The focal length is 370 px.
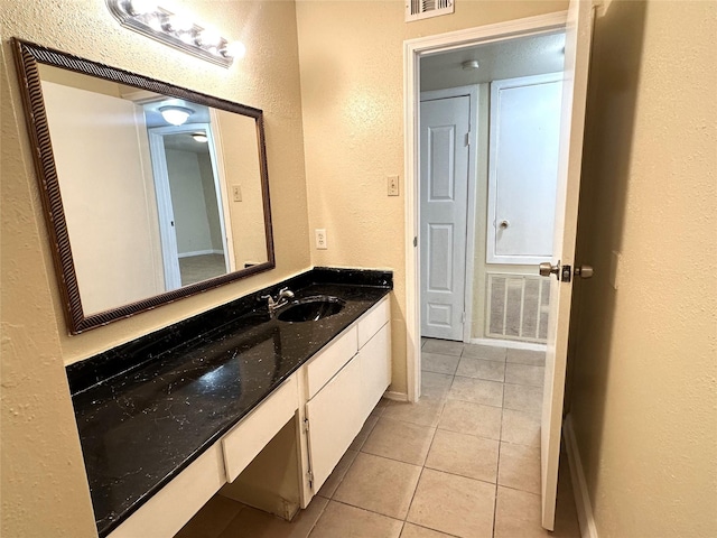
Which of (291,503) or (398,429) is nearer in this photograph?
(291,503)

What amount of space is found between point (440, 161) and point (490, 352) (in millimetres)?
1618

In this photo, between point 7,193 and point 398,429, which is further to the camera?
point 398,429

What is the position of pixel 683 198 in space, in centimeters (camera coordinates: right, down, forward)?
(69, -15, 79)

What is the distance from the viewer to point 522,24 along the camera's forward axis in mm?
1725

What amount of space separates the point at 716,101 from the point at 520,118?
2363 mm

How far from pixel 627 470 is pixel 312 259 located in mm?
1799

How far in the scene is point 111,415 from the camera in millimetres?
1016

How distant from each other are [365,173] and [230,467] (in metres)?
1.62

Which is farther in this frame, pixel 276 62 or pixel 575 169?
pixel 276 62

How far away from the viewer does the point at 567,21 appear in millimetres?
1509

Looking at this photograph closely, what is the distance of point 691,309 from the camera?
0.75 metres

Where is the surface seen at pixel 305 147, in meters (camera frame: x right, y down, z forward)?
(-0.32, -0.73, 2.23)

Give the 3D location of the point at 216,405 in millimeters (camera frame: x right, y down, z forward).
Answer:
(-395, 379, 1039)

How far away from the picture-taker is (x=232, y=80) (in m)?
1.67

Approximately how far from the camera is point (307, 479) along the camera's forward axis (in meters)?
1.44

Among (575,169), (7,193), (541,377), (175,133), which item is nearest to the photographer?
(7,193)

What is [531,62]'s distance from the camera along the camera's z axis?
2.44 metres

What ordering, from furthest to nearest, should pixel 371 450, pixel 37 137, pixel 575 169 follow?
1. pixel 371 450
2. pixel 575 169
3. pixel 37 137

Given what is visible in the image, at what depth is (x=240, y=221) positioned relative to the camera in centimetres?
177

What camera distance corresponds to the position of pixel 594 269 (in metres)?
1.54

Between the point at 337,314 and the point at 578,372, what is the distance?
123 cm

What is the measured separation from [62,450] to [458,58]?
2.60 metres
